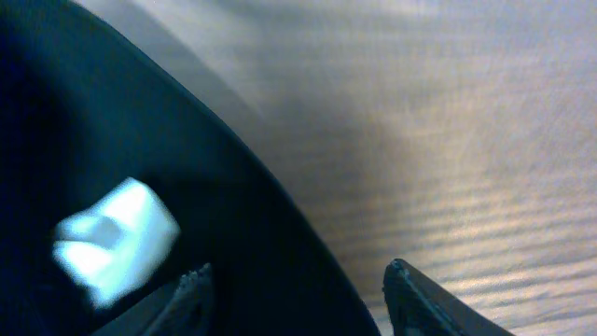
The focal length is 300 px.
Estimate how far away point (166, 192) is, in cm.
12.5
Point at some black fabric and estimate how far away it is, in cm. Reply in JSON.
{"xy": [140, 140], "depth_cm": 12.8}
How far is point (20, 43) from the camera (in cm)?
13.3
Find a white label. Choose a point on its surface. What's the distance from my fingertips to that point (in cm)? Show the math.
Where the fingertips would meet: pixel (298, 275), depth ≈ 9.5 cm
White label: pixel (111, 237), depth ≈ 11.0 cm
Ahead = object depth − fingertip depth = 11.0 − 9.5 = 1.5 cm
Right of the fingertips ≈ -6.9 cm
Down from the fingertips ≈ -0.8 cm
Straight-line distance = √(ahead² + right² + down²) = √(1.5² + (-6.9)² + (-0.8)²) = 7.1 cm
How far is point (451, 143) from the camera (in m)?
0.140
